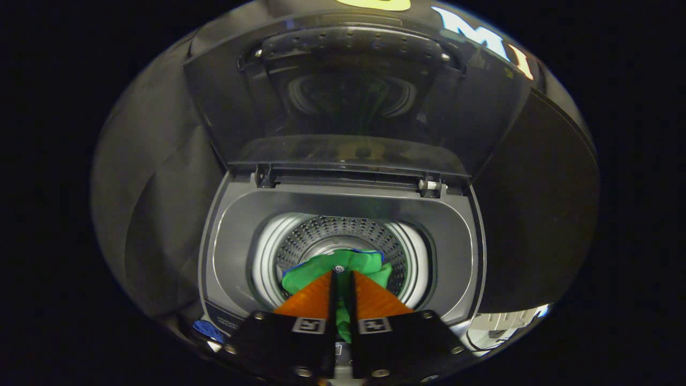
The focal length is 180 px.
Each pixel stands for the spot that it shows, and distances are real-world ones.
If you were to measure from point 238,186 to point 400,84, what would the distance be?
0.249m

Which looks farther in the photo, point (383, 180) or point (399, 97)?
point (383, 180)

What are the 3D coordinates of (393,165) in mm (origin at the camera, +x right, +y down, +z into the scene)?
(58, -49, 209)

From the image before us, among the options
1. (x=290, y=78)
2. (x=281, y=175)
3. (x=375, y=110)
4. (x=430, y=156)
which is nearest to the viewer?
(x=290, y=78)

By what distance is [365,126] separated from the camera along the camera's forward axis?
0.165 m

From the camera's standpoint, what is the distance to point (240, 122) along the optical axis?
15.4 centimetres

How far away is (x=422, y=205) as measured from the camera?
0.218 meters

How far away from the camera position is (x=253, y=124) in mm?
159

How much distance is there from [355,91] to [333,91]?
0.76 inches

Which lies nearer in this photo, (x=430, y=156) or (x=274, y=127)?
(x=274, y=127)

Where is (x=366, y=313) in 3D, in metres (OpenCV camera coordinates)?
(0.011, 0.073, 0.078)

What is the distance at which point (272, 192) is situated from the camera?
21.6 cm

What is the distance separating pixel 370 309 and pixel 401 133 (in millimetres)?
181

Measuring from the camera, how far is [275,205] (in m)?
0.232

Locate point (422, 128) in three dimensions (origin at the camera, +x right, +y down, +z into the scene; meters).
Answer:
(0.079, -0.086, 0.158)

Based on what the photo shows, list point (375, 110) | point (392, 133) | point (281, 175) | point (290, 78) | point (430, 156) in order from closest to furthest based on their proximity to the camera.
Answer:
point (290, 78) → point (375, 110) → point (392, 133) → point (430, 156) → point (281, 175)

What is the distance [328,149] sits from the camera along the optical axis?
0.194 metres

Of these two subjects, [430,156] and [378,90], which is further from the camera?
[430,156]

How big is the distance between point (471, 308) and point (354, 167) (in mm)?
272

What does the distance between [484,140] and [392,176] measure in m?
0.137

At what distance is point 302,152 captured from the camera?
19.8 centimetres

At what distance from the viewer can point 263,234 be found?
233mm

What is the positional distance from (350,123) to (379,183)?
0.324ft
